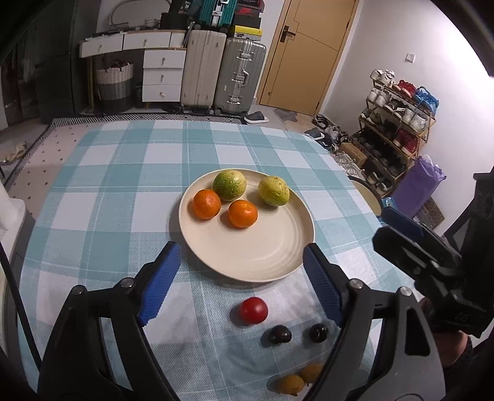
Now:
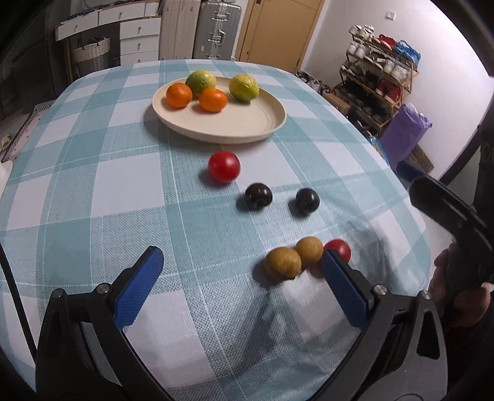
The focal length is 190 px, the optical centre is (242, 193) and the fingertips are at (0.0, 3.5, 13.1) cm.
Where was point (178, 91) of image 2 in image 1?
[206, 202]
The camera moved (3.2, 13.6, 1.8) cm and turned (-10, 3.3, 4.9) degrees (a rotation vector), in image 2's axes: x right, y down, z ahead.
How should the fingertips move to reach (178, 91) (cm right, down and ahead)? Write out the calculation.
In image 1: (206, 202)
Lens distortion: too large to triangulate
Estimated depth ≈ 26.3 cm
Right of the camera ≈ -10.3 cm
Down from the camera ≈ -16.6 cm
From the fingertips = (right, down, depth) − fingertips = (-10.3, -16.6, 26.3) − (0.0, 3.5, 13.1) = (-10.3, -20.1, 13.2) cm
Would closing now pinch that exact spot? no
